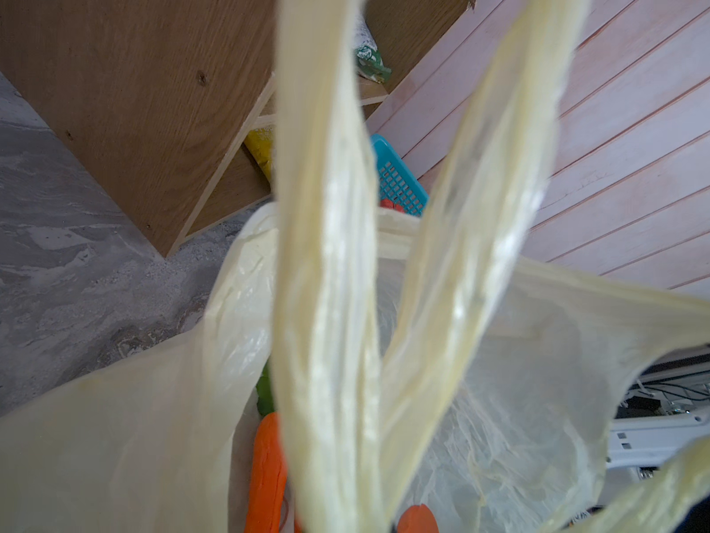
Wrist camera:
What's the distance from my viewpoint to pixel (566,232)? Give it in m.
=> Somewhere near 0.575 metres.
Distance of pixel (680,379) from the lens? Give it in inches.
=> 23.0 inches.
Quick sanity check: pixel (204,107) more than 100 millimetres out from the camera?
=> yes
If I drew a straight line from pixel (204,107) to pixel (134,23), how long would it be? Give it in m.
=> Around 0.061 metres.
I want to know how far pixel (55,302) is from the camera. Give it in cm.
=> About 21.8 centimetres from the camera.
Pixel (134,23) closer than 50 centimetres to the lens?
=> yes
